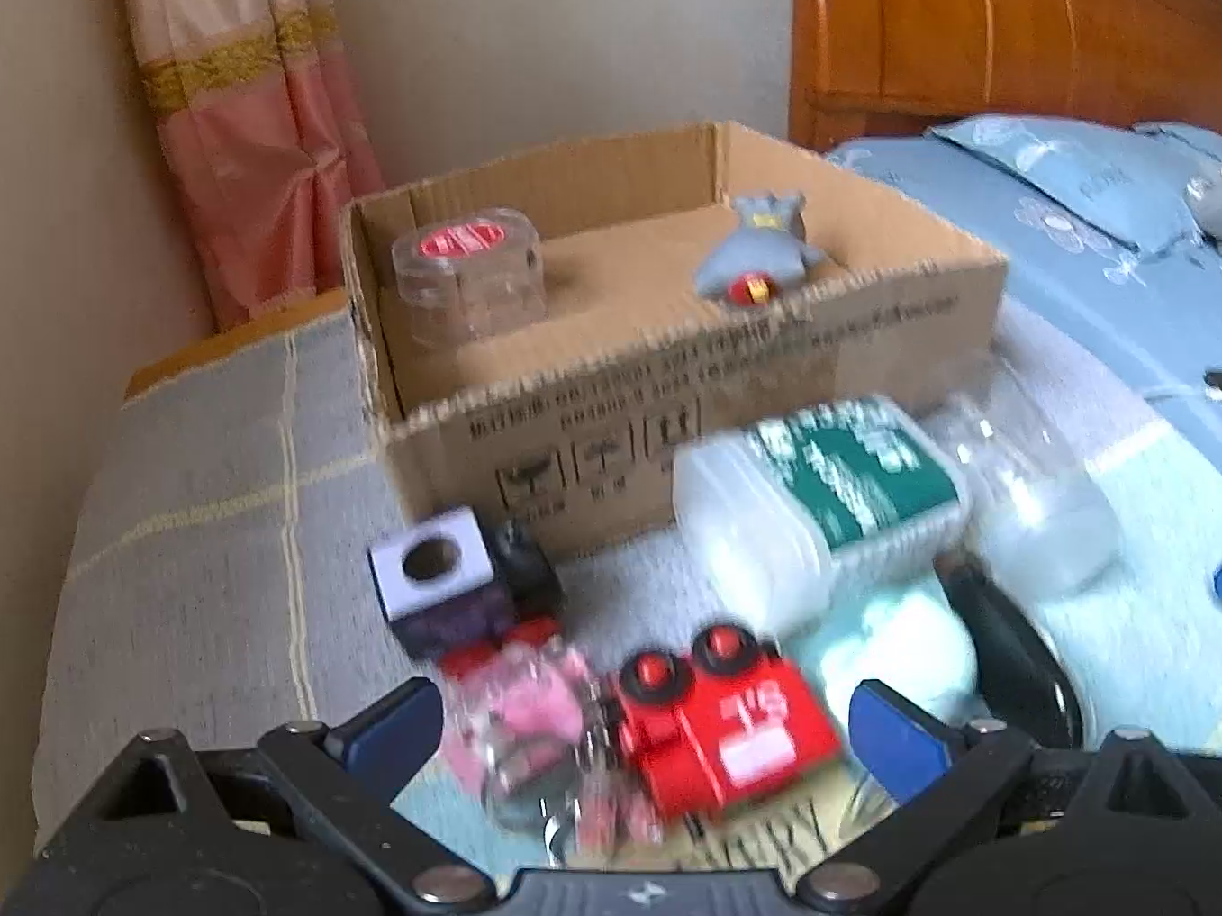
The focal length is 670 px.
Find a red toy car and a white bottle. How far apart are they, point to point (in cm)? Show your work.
Red toy car: pixel (721, 725), depth ≈ 16.5 cm
White bottle: pixel (811, 505), depth ≈ 19.2 cm
Offset across the image ≈ 6.4 cm
Depth offset = 19.2 − 16.5 = 2.7 cm
Straight-line distance = √(offset across the image² + depth offset²) = √(6.4² + 2.7²) = 6.9 cm
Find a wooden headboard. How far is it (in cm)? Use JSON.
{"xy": [916, 22], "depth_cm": 78.7}
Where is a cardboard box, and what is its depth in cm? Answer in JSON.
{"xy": [556, 424], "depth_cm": 19.0}
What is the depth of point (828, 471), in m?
0.20
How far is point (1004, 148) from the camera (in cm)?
80.2
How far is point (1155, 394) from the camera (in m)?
0.50
